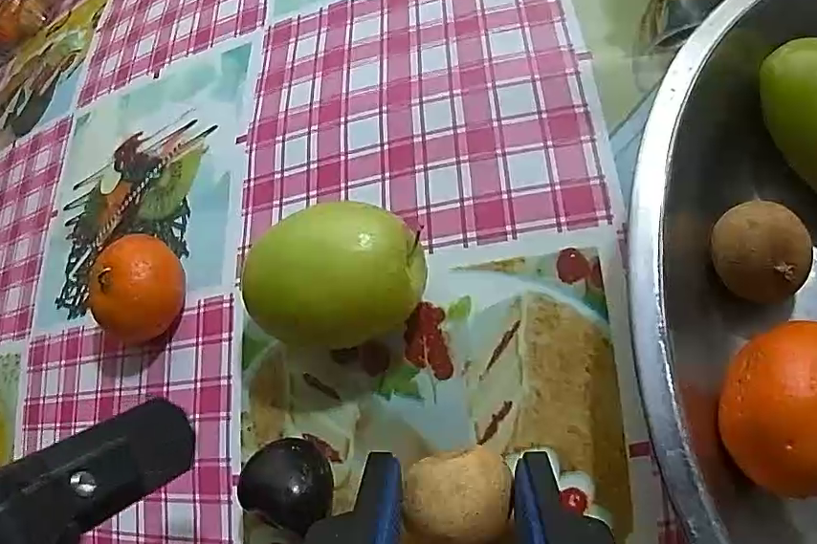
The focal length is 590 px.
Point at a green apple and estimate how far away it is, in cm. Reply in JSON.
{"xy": [335, 285], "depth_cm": 13.9}
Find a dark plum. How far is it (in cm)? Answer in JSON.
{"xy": [284, 486], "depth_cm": 14.5}
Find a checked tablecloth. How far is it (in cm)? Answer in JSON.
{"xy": [435, 120], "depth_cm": 18.5}
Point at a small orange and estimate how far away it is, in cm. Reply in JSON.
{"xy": [136, 288], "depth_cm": 17.1}
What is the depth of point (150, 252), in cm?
17.6
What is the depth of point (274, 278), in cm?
14.4
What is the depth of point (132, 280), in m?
0.170
